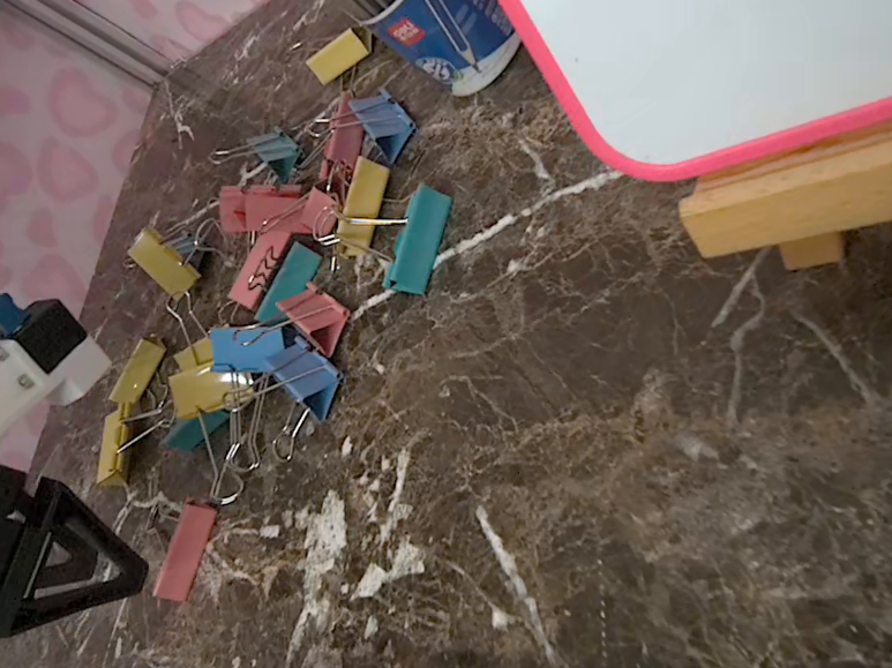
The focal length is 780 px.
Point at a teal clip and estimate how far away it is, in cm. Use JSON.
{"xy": [414, 253], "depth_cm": 39.7}
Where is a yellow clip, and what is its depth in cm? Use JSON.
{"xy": [160, 262], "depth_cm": 57.6}
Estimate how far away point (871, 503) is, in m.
0.220
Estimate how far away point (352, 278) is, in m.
0.451
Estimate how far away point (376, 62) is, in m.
0.524
